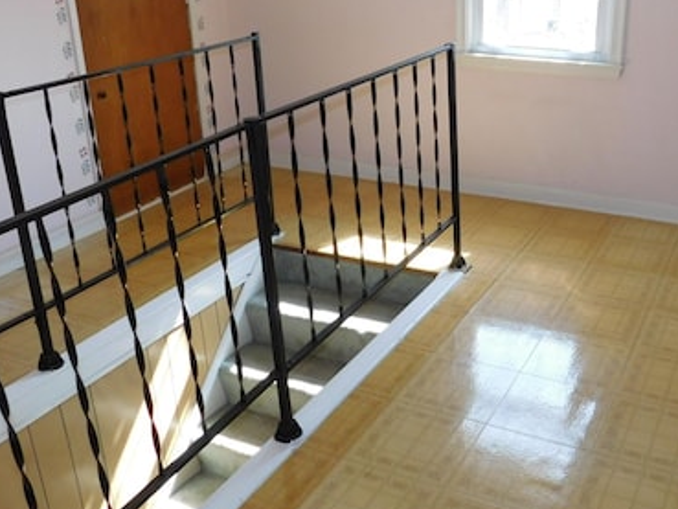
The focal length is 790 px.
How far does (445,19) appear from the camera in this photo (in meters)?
4.41

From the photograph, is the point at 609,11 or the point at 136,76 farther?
the point at 136,76

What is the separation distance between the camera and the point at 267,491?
2.44m

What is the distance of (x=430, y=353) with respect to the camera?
3.07 meters

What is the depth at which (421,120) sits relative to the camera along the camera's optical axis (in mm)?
4665

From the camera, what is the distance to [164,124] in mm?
4940

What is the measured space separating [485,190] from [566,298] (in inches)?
54.9

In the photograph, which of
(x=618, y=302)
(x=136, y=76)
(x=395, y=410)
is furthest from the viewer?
(x=136, y=76)

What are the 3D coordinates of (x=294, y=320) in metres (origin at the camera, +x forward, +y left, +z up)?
(4.23, 0.22, -0.34)

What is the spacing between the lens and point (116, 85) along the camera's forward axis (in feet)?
15.0

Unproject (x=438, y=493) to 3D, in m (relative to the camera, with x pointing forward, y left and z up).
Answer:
(2.37, -0.30, -0.71)

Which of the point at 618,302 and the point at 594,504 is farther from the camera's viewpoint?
the point at 618,302

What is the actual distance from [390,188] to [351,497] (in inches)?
107

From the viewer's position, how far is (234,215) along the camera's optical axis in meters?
4.67

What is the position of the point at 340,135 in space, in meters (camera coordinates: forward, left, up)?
(5.11, -0.02, 0.78)

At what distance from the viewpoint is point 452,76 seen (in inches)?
128

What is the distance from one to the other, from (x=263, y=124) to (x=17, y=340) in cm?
187

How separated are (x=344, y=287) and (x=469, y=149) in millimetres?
1166

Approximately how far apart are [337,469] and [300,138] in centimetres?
315

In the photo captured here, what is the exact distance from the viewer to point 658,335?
3.06 m

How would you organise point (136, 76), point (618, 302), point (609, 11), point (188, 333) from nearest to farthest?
point (188, 333), point (618, 302), point (609, 11), point (136, 76)

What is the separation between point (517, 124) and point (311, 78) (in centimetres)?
141
